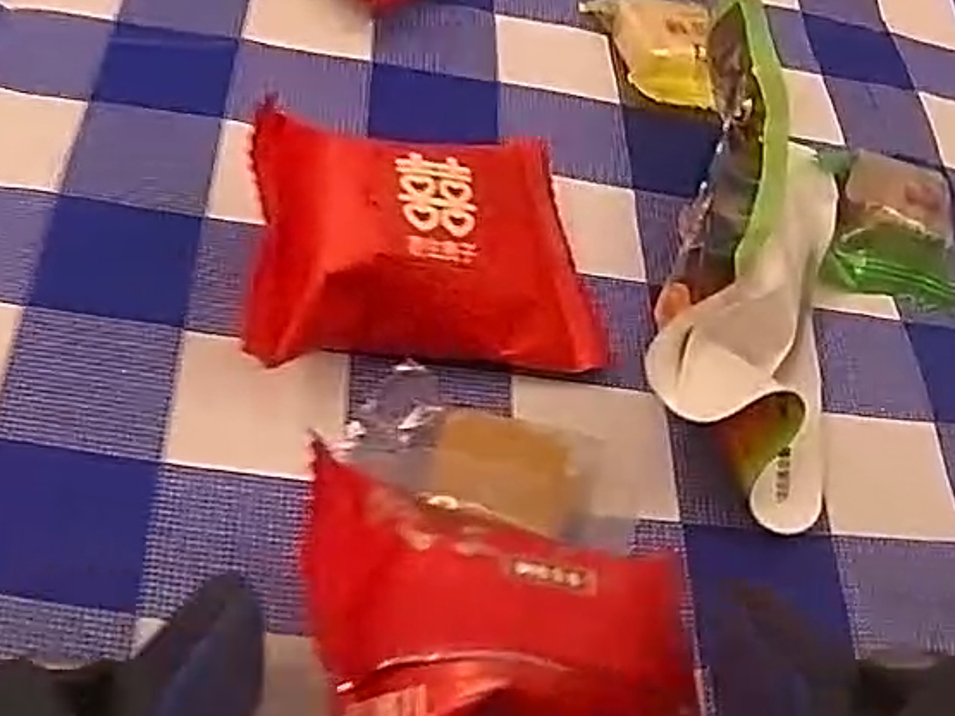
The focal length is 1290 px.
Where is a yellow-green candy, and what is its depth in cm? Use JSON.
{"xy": [668, 45], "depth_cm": 29.0}
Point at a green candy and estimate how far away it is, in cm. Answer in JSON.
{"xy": [892, 226], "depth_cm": 25.9}
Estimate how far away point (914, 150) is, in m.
0.303
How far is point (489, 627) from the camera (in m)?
0.155
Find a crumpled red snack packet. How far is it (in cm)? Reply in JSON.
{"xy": [513, 665], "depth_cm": 15.2}
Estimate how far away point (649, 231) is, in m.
0.259
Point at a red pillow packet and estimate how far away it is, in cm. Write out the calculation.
Pixel: (418, 260)
Endpoints: (423, 360), (432, 143)
Span in pixels = sqrt((432 - 423)**2 + (360 - 143)**2) = 217 px
Real span ~ 3.6 cm
Depth = focal length * real span / span in pixels = 1290 * 3.6 / 217 = 21.4 cm
